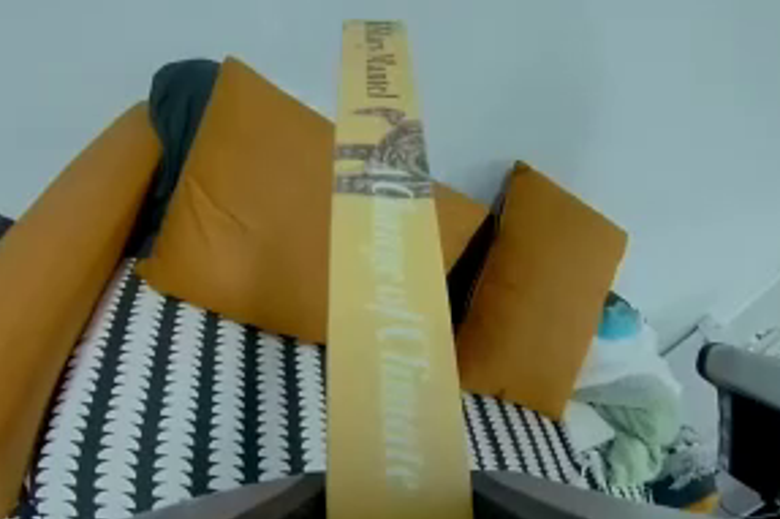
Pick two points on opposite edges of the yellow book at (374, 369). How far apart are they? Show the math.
True size ≈ 3.4 cm
Edges: (329, 372), (454, 366)
Size in pixels = √((454 - 329)² + (372 - 366)²) = 125 px
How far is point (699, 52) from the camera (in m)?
0.715
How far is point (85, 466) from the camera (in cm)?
36.3
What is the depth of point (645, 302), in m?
1.263
